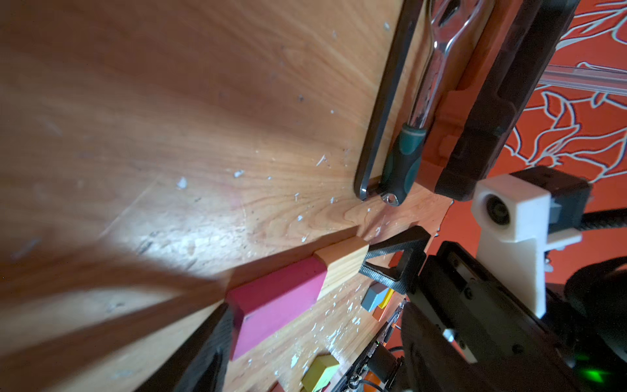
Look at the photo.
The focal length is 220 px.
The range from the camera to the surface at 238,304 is 9 centimetres.
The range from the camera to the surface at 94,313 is 6 centimetres.
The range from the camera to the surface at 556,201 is 13 centimetres.
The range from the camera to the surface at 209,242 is 8 centimetres.
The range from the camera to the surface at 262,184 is 9 centimetres.
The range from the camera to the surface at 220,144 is 7 centimetres.
